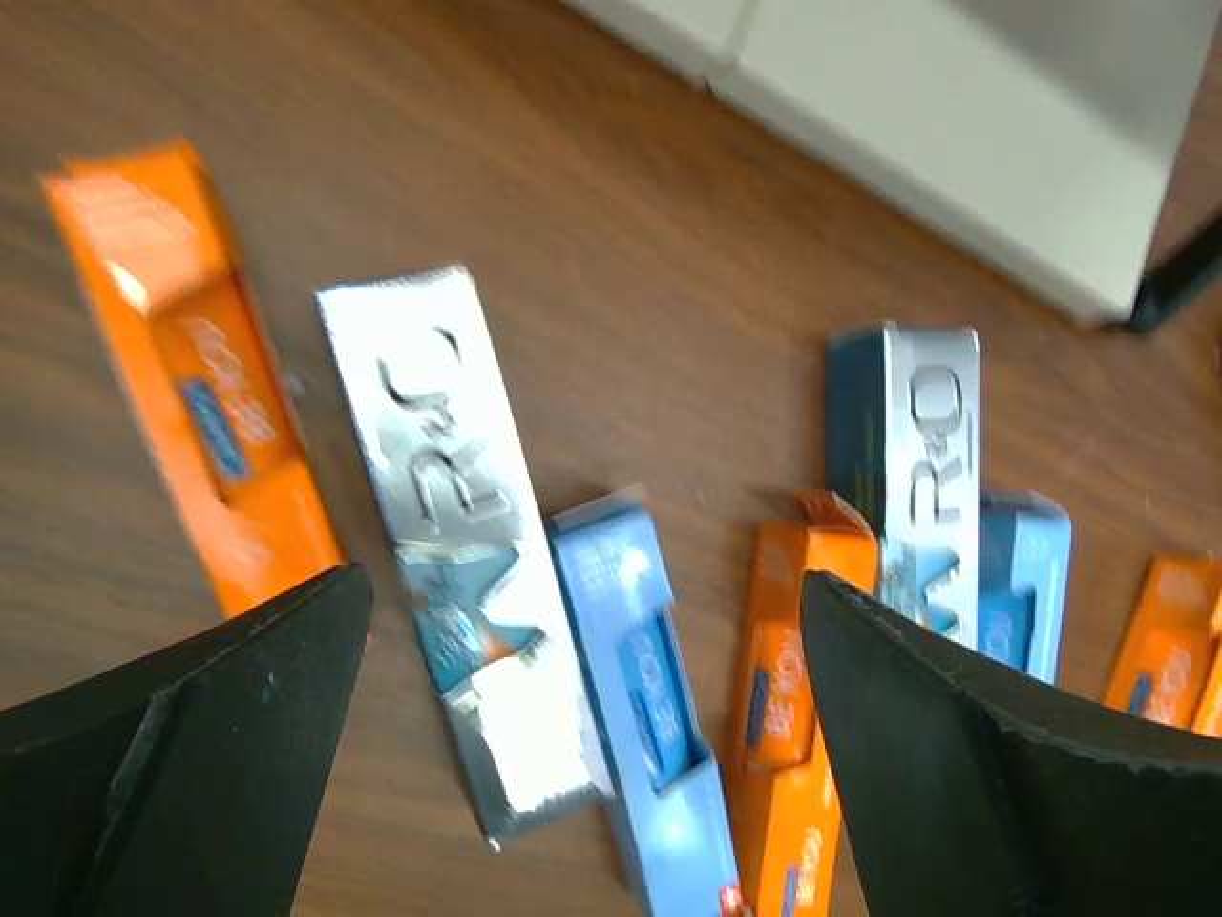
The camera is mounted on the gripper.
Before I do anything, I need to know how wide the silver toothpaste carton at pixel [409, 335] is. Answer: around 4.7 cm
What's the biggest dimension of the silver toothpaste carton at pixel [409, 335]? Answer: around 18.7 cm
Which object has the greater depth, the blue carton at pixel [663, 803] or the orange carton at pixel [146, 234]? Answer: the blue carton
